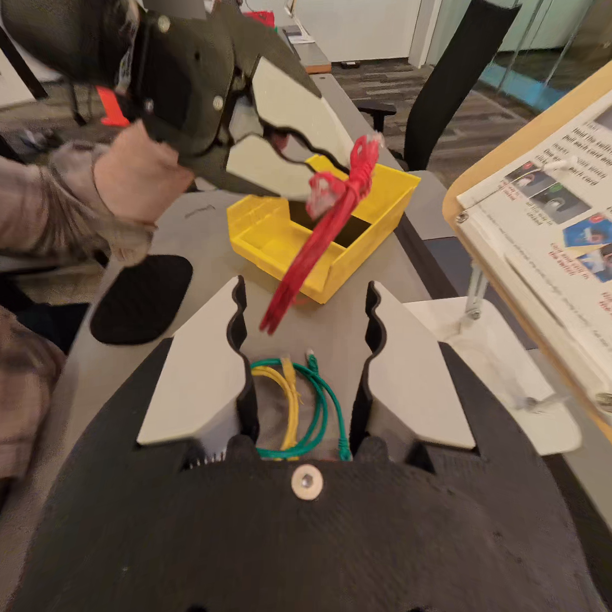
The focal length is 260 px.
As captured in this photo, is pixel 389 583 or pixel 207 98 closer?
pixel 389 583

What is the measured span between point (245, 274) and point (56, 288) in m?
1.636

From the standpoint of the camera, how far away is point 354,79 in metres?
3.659

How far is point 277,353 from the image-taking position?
0.378 m

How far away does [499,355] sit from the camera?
0.361m

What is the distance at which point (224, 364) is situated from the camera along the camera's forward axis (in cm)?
8.0

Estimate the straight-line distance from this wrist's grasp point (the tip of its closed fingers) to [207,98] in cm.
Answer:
12.6

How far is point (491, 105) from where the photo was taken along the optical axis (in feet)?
9.625

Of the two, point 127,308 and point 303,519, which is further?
point 127,308

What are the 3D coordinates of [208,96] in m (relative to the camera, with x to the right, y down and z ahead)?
(-0.059, -0.126, 0.155)

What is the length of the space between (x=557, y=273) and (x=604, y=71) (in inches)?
8.14

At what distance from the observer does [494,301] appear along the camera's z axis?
1.396ft

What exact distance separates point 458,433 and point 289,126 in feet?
0.599

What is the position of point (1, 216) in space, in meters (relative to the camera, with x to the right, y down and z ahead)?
(-0.337, -0.098, 0.283)

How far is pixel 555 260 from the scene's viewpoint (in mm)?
212

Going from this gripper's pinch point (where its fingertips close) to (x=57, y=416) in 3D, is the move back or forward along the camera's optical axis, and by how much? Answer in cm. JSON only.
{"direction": "forward", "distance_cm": 18.0}

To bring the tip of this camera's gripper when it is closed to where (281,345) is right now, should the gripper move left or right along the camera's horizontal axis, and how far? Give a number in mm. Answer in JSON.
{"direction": "left", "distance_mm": 37}

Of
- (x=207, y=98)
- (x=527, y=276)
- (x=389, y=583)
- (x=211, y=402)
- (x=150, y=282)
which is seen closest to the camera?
(x=389, y=583)

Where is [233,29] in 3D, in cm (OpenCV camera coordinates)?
(-4.1, -15.5, 14.4)

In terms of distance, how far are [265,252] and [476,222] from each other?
1.159 feet

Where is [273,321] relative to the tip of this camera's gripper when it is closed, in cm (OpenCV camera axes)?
(-2.2, 2.5, 2.2)

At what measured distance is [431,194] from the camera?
0.619 m

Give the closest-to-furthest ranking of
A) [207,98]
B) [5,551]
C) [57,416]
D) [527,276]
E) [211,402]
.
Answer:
[211,402]
[207,98]
[527,276]
[5,551]
[57,416]

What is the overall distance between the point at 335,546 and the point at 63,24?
0.161 metres

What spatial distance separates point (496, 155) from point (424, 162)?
0.862 metres

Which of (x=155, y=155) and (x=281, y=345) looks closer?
(x=155, y=155)

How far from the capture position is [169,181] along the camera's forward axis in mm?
270
